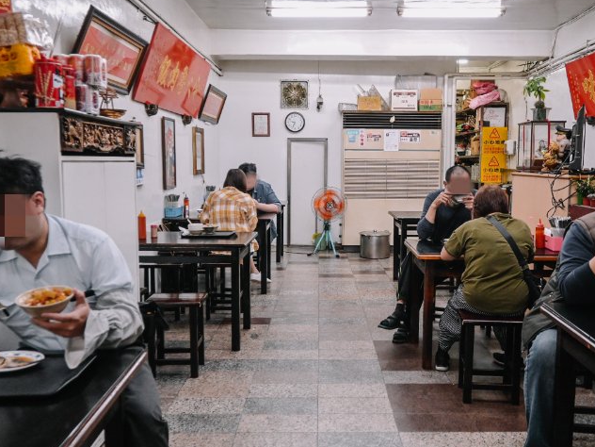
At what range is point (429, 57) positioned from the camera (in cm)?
795

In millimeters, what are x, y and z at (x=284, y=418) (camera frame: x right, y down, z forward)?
(-73, 1170, 3111)

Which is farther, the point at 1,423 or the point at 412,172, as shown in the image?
the point at 412,172

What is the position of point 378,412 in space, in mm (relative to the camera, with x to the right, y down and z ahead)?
(506, 1166, 3156)

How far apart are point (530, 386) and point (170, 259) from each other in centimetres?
281

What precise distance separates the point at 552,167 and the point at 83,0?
4.78 meters

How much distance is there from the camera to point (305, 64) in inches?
355

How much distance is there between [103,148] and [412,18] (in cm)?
567

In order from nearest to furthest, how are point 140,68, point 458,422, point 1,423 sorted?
1. point 1,423
2. point 458,422
3. point 140,68

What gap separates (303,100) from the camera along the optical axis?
9.07 m

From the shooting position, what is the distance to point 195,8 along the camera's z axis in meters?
6.99

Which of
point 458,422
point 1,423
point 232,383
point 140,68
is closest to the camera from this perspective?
point 1,423

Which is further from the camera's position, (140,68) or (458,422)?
(140,68)

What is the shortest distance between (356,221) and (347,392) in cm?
565

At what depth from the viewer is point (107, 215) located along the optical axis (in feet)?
9.72

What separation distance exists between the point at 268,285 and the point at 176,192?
168 centimetres

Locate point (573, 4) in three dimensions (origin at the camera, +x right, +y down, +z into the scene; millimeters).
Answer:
(3554, -2816, 6307)

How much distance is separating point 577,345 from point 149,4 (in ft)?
17.0

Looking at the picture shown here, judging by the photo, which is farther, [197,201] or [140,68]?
[197,201]

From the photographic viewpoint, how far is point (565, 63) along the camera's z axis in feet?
22.5

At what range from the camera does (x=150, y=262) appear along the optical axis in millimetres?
4704

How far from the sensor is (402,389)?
11.4 feet

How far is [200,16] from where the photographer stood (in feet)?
24.1
